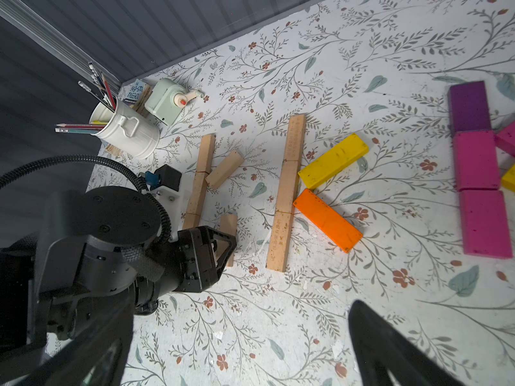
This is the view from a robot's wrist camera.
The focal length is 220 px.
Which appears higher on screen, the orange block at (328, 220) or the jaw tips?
the orange block at (328, 220)
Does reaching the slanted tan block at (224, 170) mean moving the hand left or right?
left
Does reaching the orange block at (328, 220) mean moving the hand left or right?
right
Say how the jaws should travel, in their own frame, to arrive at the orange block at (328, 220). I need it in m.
0.109 metres right, 0.070 metres down and 0.171 metres forward
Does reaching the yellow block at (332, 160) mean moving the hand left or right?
right
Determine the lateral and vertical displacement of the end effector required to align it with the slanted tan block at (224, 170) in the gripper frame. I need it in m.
0.035 metres left and 0.057 metres down
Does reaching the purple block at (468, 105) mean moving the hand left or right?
right
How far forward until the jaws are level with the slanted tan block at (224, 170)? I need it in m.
~0.300 metres
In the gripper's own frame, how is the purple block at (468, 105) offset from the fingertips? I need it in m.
0.255 metres right, 0.057 metres up and 0.198 metres forward
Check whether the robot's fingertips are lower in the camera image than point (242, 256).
yes
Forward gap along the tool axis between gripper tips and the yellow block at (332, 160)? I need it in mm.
~223 millimetres
